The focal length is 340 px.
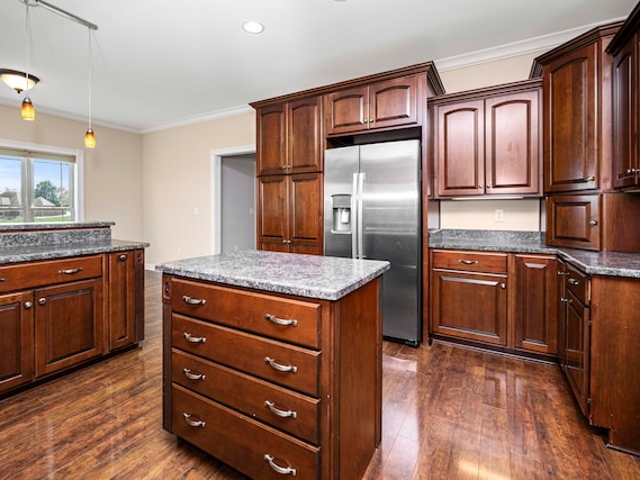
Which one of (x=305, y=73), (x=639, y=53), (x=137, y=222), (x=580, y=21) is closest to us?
(x=639, y=53)

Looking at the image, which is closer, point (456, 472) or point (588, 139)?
point (456, 472)

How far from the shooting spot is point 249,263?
66.7 inches

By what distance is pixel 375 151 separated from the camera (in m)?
2.98

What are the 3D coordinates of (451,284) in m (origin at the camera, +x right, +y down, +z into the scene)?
(1.11, 0.38, 2.87)

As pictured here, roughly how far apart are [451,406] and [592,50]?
2503 millimetres

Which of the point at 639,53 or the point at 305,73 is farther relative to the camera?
the point at 305,73

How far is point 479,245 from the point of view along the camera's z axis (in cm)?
278

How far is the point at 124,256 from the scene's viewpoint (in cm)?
257

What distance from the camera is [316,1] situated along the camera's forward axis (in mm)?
2495

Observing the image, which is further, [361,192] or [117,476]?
[361,192]

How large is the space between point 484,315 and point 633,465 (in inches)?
50.6

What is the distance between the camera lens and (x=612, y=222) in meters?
2.26

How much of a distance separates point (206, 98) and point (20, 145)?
9.57 feet

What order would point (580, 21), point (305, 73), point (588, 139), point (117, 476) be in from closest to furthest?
point (117, 476) → point (588, 139) → point (580, 21) → point (305, 73)

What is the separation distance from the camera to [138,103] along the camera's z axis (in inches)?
193

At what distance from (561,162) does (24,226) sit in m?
3.90

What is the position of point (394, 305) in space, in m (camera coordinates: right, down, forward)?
(0.65, 0.58, 3.00)

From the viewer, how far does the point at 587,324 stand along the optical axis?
5.74ft

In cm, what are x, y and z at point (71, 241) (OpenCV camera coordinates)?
(-197, 1, 258)

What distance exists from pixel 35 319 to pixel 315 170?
8.09ft

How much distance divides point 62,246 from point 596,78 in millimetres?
3935

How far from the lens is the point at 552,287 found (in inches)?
98.6
